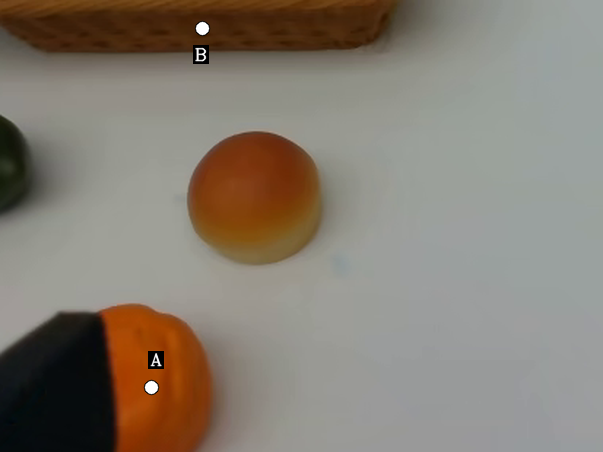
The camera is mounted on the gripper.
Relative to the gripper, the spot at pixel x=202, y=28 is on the left.
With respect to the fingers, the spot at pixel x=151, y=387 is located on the left.
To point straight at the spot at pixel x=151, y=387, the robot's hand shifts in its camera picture down.
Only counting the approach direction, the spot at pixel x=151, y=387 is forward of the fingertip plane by 182 millimetres.
